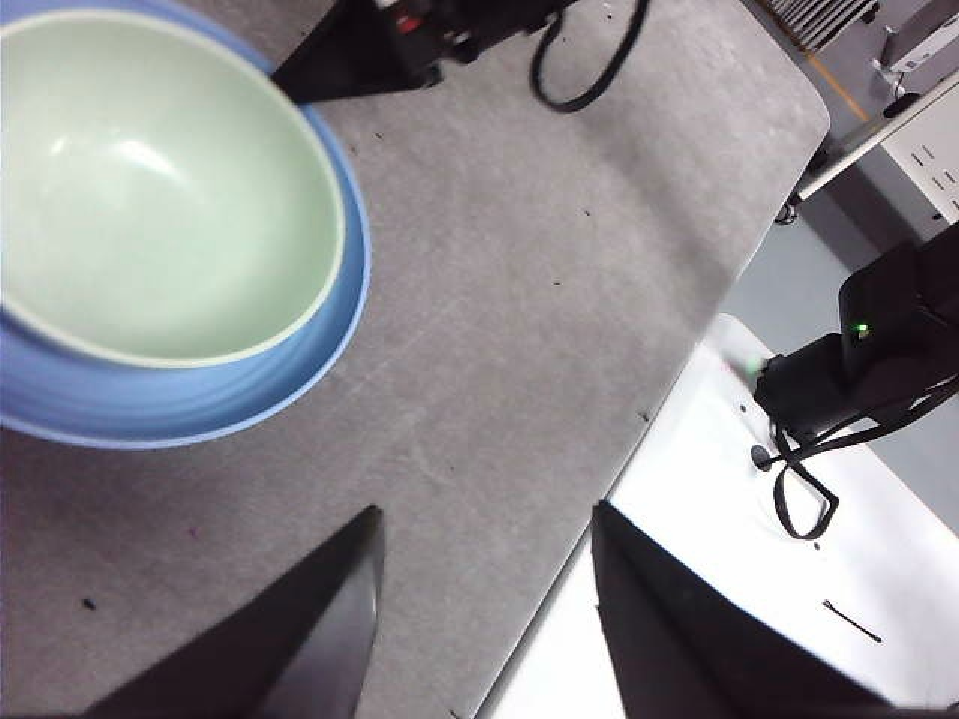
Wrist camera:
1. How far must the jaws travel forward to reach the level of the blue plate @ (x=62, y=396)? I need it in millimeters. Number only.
112
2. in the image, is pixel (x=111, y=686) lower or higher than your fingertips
lower
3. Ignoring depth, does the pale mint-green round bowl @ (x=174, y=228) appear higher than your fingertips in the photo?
yes
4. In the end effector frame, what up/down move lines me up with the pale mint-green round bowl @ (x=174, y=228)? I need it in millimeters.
up 22
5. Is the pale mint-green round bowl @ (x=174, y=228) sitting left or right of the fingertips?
left
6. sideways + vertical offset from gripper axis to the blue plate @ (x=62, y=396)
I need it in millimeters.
left 149 and down 23
